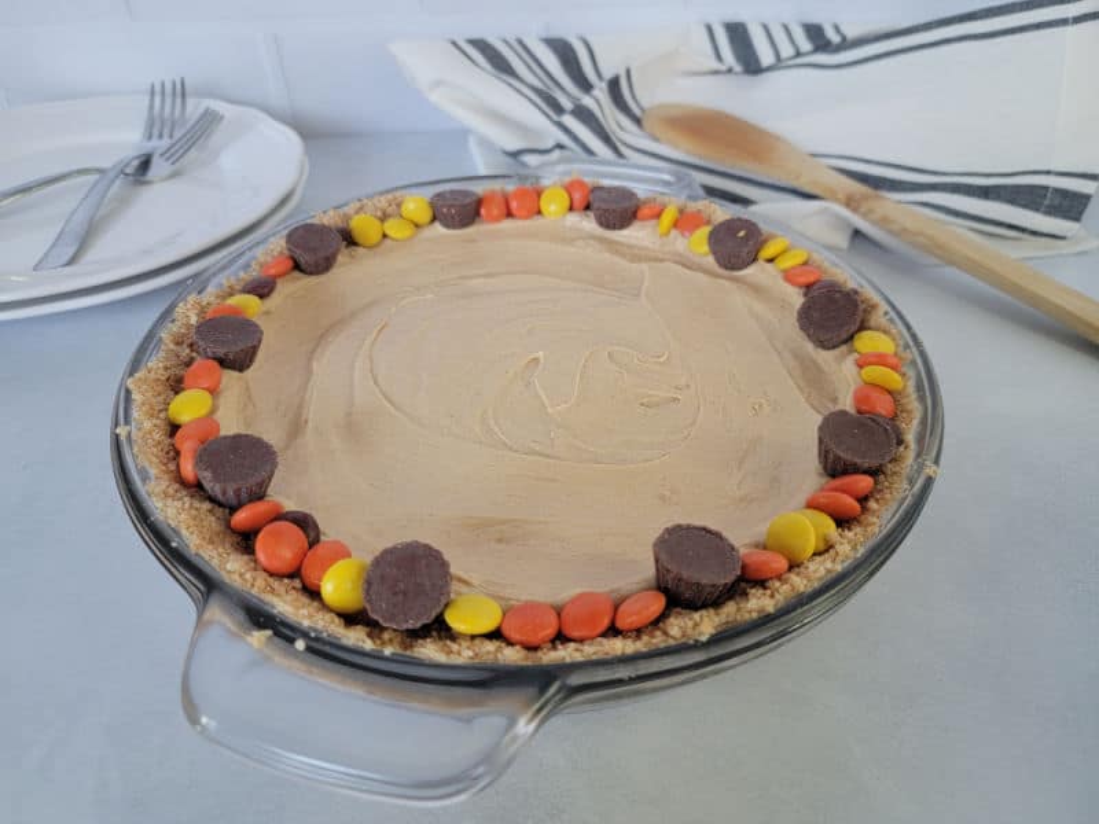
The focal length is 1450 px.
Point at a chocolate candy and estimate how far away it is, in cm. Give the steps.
Pixel: (407, 585)
Edges: (374, 618), (441, 552)
Apparent span = √((441 − 374)² + (618 − 552)²) = 94 px
Physical span ≈ 2.5 cm
Depth = focal length × physical span / apparent span = 1450 × 2.5 / 94 = 38.6 cm
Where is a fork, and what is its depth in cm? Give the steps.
Pixel: (146, 158)
Edges: (36, 271), (206, 107)
Apparent span = √((206 − 36)² + (271 − 107)²) = 236 px
Physical span ≈ 10.5 cm
Depth = focal length × physical span / apparent span = 1450 × 10.5 / 236 = 64.5 cm
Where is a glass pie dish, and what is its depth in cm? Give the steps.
Pixel: (427, 696)
Edges: (187, 696), (936, 456)
Apparent span = √((936 − 187)² + (696 − 456)²) = 787 px
Physical span ≈ 20.5 cm
Depth = focal length × physical span / apparent span = 1450 × 20.5 / 787 = 37.8 cm
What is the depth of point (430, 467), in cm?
44.6
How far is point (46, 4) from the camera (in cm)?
67.5
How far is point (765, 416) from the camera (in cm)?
46.6
